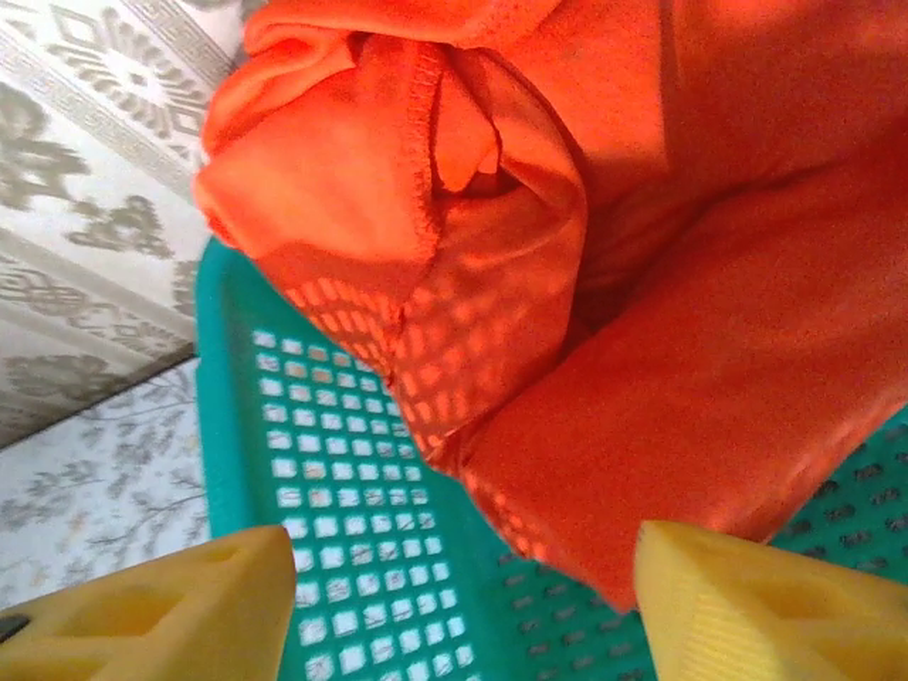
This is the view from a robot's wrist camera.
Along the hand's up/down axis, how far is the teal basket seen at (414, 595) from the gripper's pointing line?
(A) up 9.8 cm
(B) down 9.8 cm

(B) down 9.8 cm

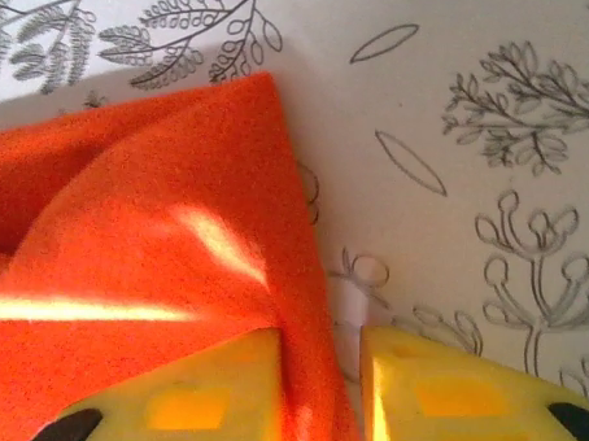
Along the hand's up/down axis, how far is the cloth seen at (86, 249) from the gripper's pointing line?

Up 1.4 cm

